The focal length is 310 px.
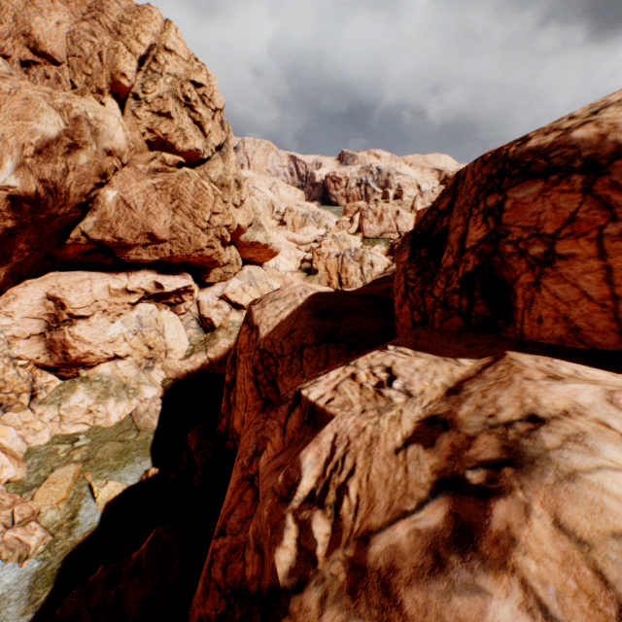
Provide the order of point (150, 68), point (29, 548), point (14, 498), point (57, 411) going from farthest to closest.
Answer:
point (150, 68) → point (57, 411) → point (14, 498) → point (29, 548)

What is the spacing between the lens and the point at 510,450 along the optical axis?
4.25 meters

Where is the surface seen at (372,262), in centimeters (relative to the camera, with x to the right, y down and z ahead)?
(919, -716, 4631)

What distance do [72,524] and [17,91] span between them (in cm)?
2646

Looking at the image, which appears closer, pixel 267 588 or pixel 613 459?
pixel 613 459

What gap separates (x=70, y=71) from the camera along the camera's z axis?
26.0 meters

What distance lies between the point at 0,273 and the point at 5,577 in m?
18.4

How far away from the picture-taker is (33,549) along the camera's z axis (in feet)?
54.3

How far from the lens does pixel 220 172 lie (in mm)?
34750

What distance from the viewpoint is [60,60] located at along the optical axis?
2573cm

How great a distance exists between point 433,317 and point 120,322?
28.9 m

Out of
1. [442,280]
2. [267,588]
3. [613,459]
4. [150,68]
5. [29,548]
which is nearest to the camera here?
[613,459]

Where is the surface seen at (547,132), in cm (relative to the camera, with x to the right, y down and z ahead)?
(638, -481, 838)

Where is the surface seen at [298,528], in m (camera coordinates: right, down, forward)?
(-0.19, 3.35, 4.80)

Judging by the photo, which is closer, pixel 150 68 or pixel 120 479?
pixel 120 479

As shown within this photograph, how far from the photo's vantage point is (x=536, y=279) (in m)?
7.48

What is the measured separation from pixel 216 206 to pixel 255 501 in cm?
2805

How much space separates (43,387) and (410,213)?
2287 inches

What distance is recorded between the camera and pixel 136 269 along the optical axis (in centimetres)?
3102

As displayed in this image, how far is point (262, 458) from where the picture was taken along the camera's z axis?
899 cm

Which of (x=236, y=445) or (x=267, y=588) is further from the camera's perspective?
(x=236, y=445)

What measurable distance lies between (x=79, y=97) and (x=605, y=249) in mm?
35555

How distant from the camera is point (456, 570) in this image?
335 centimetres
